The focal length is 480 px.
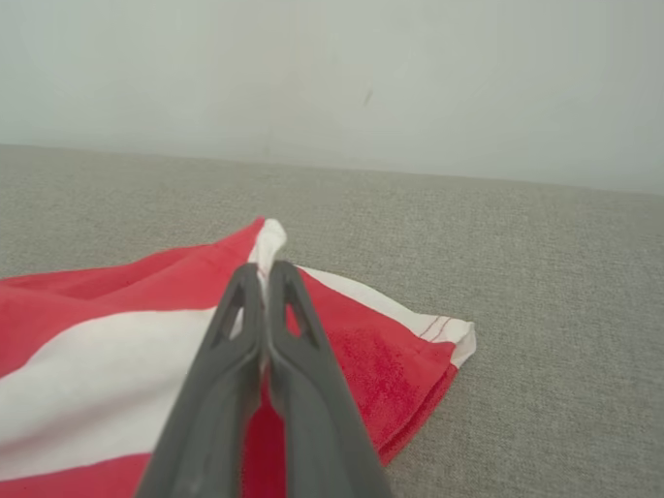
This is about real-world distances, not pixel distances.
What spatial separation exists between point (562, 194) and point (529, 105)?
0.159m

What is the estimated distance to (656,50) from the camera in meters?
0.410

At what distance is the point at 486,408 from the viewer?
0.636 feet

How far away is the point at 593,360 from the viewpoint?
0.212m

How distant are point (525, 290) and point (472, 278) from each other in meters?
0.026

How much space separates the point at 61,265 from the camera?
10.80 inches

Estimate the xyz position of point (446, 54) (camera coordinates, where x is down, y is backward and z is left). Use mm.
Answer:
(-178, -450, -104)

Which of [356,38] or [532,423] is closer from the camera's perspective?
[532,423]

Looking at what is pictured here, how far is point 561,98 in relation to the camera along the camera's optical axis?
44.8 cm

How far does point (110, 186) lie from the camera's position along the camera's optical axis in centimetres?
36.3

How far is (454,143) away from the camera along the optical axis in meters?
0.497

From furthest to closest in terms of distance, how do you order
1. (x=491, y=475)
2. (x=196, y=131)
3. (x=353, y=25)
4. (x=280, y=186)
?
(x=196, y=131) > (x=353, y=25) > (x=280, y=186) > (x=491, y=475)

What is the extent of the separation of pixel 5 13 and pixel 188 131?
0.853 ft

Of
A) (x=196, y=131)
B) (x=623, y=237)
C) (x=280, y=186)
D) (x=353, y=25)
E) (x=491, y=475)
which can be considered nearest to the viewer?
(x=491, y=475)

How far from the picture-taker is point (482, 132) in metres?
0.483

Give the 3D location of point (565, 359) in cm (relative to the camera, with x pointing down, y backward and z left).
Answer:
(4.8, -21.2, -10.0)

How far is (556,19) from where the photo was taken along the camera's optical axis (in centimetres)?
41.5

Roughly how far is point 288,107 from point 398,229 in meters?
0.272

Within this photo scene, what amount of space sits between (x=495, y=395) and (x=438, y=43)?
1.152 feet

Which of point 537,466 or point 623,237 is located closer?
point 537,466

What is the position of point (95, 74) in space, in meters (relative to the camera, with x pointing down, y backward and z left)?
(-0.212, -0.548, 0.284)

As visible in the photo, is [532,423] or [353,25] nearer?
[532,423]

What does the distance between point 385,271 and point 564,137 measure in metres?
0.298
